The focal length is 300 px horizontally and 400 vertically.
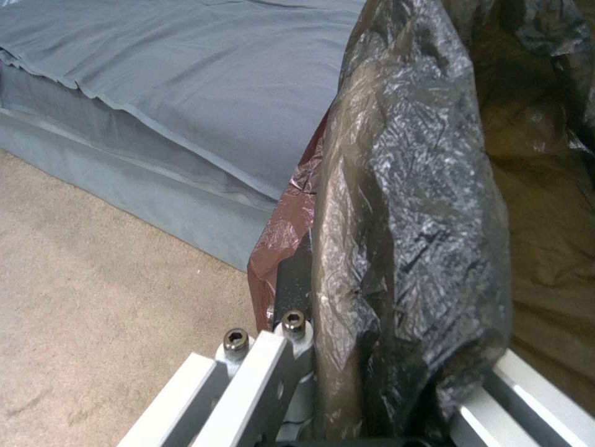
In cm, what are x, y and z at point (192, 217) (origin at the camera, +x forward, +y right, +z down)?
(63.0, -21.6, -1.6)

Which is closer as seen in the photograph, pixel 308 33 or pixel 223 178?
pixel 223 178

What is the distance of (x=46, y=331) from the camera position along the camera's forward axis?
1.952ft

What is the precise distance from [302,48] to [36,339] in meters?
0.66

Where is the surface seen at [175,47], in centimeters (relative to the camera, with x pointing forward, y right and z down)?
(59.7, -24.0, -26.8)

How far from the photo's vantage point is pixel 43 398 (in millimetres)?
518

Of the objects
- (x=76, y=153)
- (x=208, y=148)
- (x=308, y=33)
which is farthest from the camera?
(x=76, y=153)

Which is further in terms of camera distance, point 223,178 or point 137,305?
point 137,305

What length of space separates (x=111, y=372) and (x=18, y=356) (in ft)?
0.62

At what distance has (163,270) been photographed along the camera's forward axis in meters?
0.67

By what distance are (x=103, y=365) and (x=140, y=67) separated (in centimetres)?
41.3

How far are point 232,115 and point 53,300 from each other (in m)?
0.53

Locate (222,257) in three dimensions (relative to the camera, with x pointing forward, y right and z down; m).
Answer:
(0.661, -0.161, 0.049)

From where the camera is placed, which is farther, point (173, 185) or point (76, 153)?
point (76, 153)

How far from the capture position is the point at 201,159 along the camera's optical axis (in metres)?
0.46

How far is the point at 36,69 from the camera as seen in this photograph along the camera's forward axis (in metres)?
0.59

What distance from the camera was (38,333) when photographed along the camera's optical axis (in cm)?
59.3

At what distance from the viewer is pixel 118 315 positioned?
0.61 m

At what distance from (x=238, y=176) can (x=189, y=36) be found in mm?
340

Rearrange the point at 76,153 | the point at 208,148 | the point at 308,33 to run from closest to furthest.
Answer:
the point at 208,148
the point at 308,33
the point at 76,153

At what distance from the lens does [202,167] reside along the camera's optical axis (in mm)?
471

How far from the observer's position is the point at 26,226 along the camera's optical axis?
77.8 cm

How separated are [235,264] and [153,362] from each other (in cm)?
20.6
